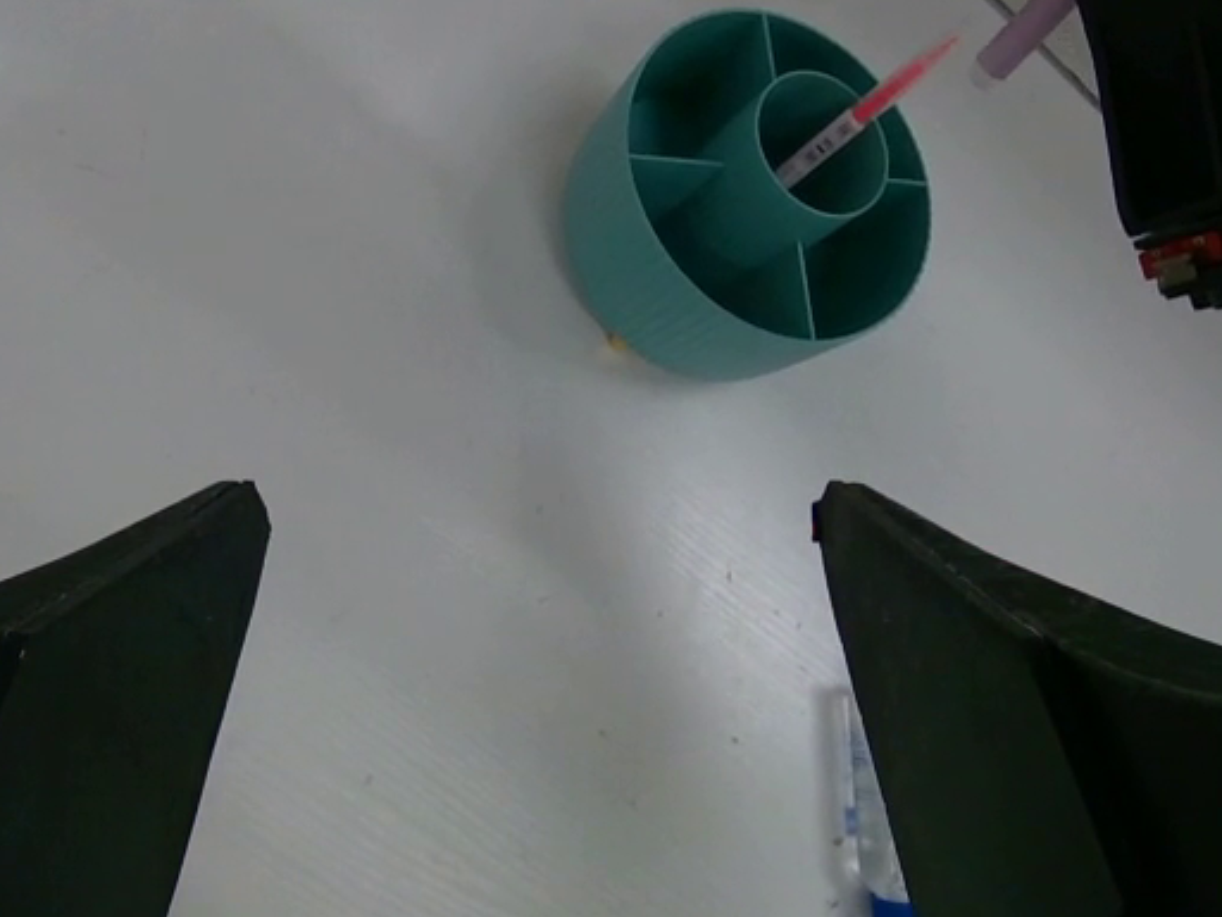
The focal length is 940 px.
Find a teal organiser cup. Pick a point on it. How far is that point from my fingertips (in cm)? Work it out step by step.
Where the fingertips would meet: pixel (539, 503), depth ≈ 14.9 cm
Teal organiser cup: pixel (730, 275), depth ≈ 41.1 cm
Forward = object depth - fingertip depth = 41.1 - 14.9 = 26.2 cm
Right of the fingertips ≈ 7.4 cm
Down from the fingertips ≈ -7.2 cm
Straight-line distance = sqrt(forward^2 + right^2 + down^2) = sqrt(26.2^2 + 7.4^2 + (-7.2)^2) = 28.2 cm
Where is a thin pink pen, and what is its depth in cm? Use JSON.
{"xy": [842, 132], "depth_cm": 37.5}
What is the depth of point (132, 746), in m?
0.107
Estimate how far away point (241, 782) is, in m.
0.344
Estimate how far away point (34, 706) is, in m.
0.088
